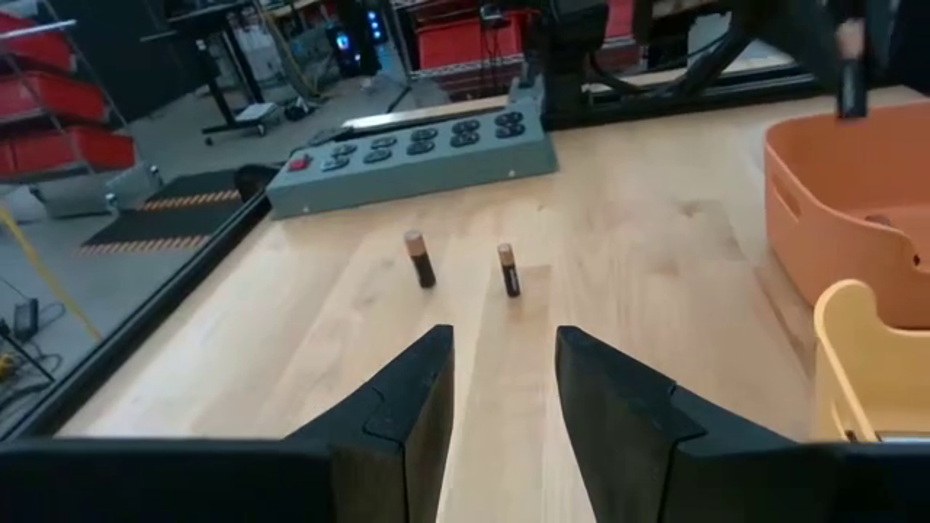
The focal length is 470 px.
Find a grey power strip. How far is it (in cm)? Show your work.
Position in the image: (488, 147)
Opposite edges: (272, 182), (545, 134)
Span in the image = sqrt((545 - 272)**2 + (182 - 134)**2) = 277 px
True span ~ 32.6 cm
Distance = focal length * true span / span in the image = 470 * 32.6 / 277 = 55.3 cm
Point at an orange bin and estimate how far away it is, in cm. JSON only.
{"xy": [847, 180], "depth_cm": 34.2}
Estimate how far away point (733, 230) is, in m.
0.375
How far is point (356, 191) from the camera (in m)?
0.544
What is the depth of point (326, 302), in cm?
41.3
